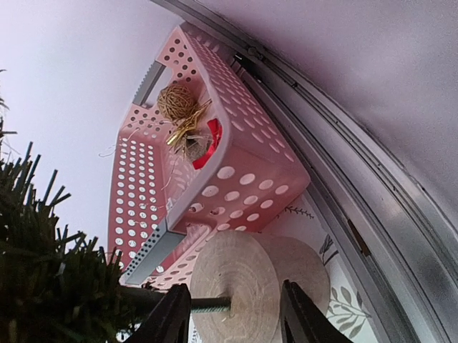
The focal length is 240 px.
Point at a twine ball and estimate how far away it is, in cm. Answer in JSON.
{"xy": [177, 103], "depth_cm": 33.2}
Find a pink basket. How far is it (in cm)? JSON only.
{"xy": [253, 175], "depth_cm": 13.2}
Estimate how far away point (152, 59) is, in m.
0.334
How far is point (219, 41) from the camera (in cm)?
32.5
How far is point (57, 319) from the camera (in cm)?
5.4
